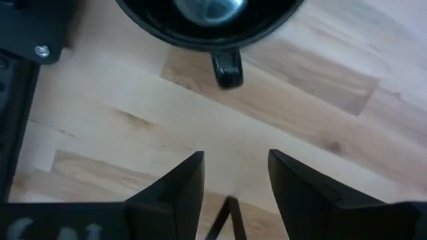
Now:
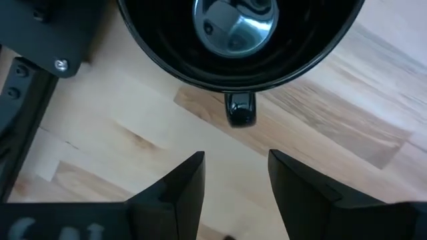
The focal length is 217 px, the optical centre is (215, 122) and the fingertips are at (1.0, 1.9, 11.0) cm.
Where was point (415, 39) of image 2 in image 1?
out of view
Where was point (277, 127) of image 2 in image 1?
[262, 89]
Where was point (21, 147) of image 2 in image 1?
[14, 141]
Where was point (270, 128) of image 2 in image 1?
[256, 91]
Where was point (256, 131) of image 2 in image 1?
[244, 95]
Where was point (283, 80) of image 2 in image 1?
[261, 35]
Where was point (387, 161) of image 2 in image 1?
[362, 108]
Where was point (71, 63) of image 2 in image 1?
[52, 48]
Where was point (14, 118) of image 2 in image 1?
[2, 111]
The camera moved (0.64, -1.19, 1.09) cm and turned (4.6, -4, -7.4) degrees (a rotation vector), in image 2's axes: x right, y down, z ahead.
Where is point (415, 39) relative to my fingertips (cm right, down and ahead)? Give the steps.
Match in image 1: out of view, so can't triangulate
Depth by eye ≈ 16.9 cm
Right of the camera ≈ 15.7 cm
Down from the camera ≈ -6.6 cm
From the fingertips = (right, down, depth) - fingertips = (15.7, -6.6, 16.9) - (1.0, 1.9, 11.0) = (14.7, -8.5, 5.9) cm
Is that point where the fingertips would close? no
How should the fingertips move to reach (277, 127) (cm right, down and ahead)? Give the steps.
Match in image 1: (262, 89)
Lens distortion: small
With the camera's turn undone = (262, 89) rotated by (-4.6, 4, 7.4) degrees = (280, 114)
Parallax in y = 114 - 127 = -13 px
Pixels from centre = 114 - 122 = -8 px
Depth = (focal length × move down - pixels from centre × move ahead) / parallax = (217 × (-1.19) - (-8) × 1.09) / (-13) = (-258.23 - (-8.72)) / (-13) = -249.51 / (-13) = 19.2 cm
Right of the camera = (x - centre x) × depth / focal length = (277 - 215) × 19.2 / 217 = 5.5 cm
Down from the camera = (y - centre y) × depth / focal length = (127 - 122) × 19.2 / 217 = 0.4 cm
From the fingertips = (right, down, depth) - fingertips = (5.5, 0.4, 19.2) - (1.0, 1.9, 11.0) = (4.5, -1.5, 8.2) cm
Is that point where the fingertips would close? no
